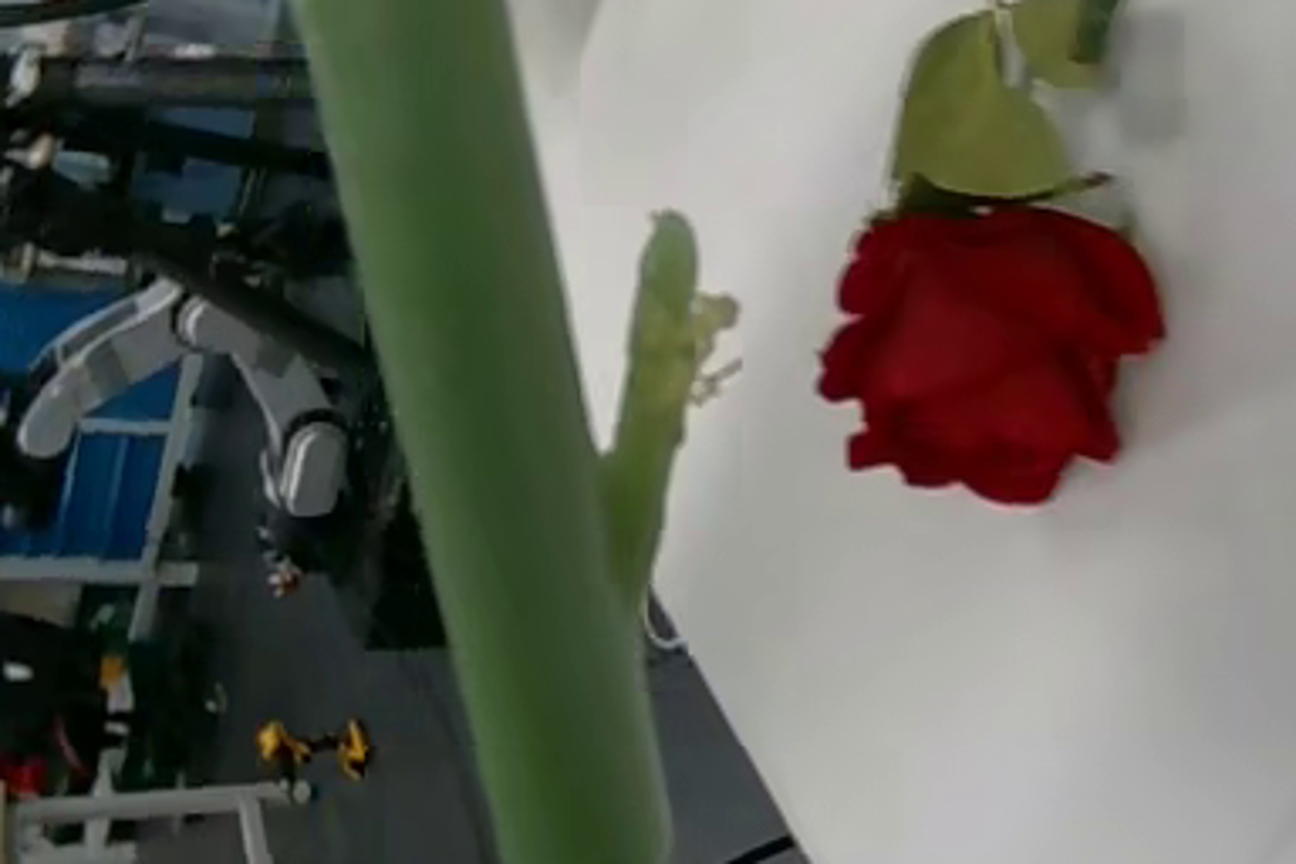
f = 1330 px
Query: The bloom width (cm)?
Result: The bloom: about 6.5 cm.
